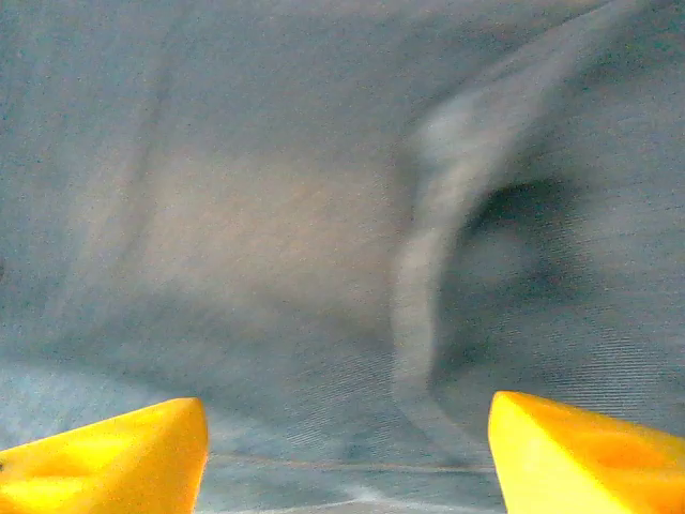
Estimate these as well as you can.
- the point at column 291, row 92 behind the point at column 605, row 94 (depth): 3.2 centimeters
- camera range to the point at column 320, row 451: 22.2 centimeters
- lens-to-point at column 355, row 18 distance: 21.1 centimeters
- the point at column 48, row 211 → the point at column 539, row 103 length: 28.5 centimeters
